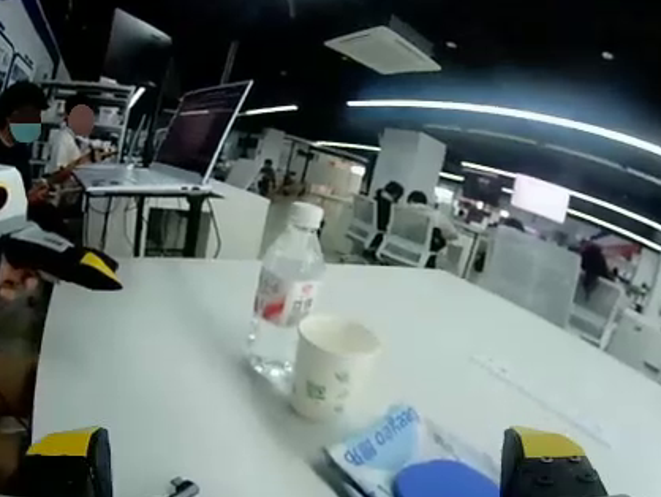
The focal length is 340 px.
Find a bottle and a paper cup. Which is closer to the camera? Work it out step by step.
Bottle: at (291, 274), depth ≈ 30.7 cm
Paper cup: at (337, 349), depth ≈ 26.3 cm
Comparison: 26.3 < 30.7
Answer: paper cup
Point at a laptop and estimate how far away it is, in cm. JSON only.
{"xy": [185, 159], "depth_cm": 70.4}
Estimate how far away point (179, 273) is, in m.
0.566
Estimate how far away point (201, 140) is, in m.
0.673
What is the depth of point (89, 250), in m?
0.284
